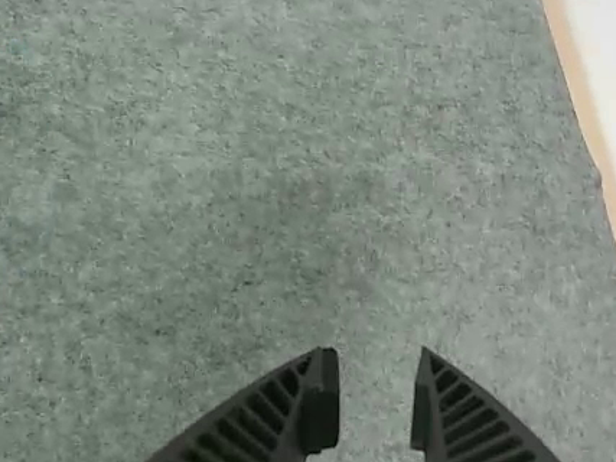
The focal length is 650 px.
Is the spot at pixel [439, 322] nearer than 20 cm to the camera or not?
No.
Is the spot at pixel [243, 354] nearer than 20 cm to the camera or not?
No.
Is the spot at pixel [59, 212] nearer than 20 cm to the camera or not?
No.
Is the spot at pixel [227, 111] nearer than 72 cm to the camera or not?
Yes.
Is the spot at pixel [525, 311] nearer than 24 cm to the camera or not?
No.
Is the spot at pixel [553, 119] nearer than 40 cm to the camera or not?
No.
